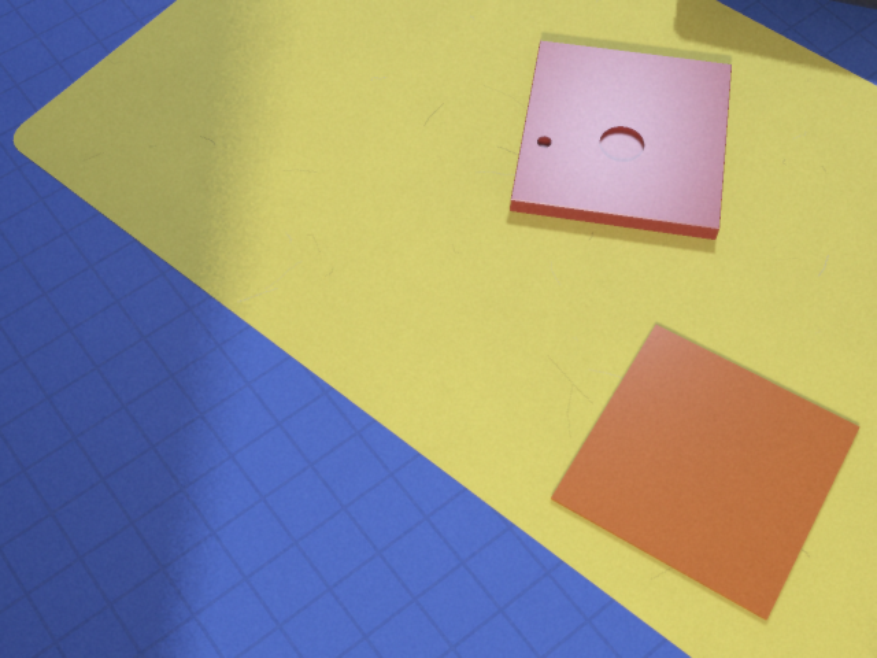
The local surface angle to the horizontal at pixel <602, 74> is 0 degrees.
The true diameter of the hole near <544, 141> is 8 millimetres.
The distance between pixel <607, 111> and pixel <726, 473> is 201 millimetres.
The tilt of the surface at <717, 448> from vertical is 90 degrees.
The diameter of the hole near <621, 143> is 23 millimetres.
